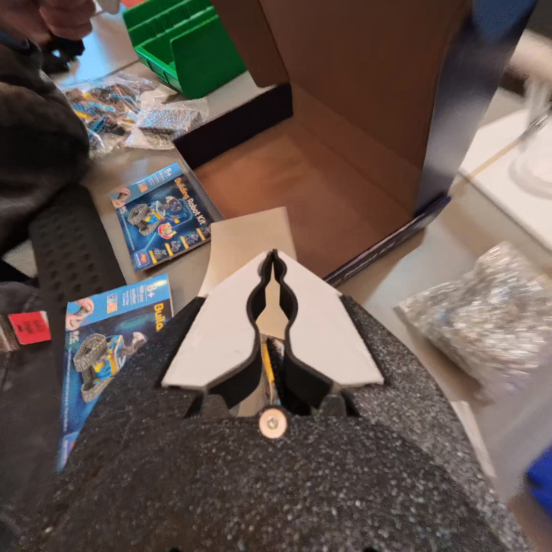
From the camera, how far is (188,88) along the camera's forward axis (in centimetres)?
46.2

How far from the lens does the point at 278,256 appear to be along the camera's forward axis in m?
0.124

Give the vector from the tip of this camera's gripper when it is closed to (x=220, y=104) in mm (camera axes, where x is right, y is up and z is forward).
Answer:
(-114, 340, 326)

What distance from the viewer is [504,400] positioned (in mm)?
225

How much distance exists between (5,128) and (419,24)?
0.482 meters

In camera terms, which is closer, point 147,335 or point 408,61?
point 408,61

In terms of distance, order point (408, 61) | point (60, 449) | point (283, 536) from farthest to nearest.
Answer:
point (60, 449)
point (408, 61)
point (283, 536)

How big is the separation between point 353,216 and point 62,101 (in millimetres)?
477

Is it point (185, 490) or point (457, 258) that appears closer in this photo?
point (185, 490)

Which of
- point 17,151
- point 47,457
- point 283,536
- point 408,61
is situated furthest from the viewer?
point 17,151

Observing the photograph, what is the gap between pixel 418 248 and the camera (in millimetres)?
298

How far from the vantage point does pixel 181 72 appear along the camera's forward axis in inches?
17.12

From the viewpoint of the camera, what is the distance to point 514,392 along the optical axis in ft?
0.742

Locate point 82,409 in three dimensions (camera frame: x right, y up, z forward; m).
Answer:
(-0.199, -0.137, 0.238)

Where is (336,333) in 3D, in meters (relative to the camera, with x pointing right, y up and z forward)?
(0.021, -0.020, 0.078)

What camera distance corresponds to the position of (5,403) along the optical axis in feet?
0.943

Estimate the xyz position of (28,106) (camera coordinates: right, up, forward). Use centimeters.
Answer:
(-33.4, 22.9, 31.3)

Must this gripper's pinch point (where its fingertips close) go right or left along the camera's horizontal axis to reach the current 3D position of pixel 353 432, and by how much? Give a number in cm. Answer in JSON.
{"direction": "right", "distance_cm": 1.8}

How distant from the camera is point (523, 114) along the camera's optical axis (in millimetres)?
362

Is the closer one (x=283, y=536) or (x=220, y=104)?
(x=283, y=536)

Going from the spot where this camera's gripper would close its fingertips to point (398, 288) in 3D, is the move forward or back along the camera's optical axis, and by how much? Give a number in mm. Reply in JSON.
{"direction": "forward", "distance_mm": 128}

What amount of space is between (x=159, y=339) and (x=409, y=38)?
260 millimetres

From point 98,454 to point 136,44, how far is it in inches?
30.32

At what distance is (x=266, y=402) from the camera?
0.244 meters

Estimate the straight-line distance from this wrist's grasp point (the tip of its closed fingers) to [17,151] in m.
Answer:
0.439

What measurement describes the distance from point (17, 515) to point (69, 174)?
470 mm

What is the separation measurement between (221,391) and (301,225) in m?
0.291
